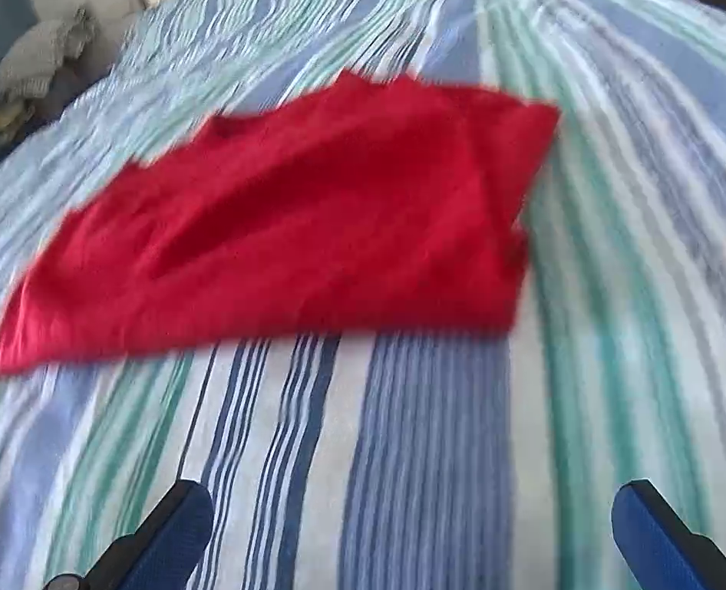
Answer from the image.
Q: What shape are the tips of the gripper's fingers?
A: Rounded
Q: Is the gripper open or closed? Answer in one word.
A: Open
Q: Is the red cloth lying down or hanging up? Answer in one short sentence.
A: The red cloth is lying down on the bed.
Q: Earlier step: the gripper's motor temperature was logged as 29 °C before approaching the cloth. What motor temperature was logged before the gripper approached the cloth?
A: 29 °C
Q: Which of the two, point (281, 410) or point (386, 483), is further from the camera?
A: point (281, 410)
